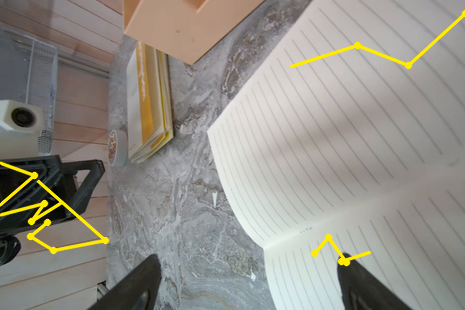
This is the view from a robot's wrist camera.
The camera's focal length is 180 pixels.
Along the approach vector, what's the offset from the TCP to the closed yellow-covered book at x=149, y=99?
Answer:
approximately 0.260 metres
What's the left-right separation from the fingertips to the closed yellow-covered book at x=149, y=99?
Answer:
0.176 metres left
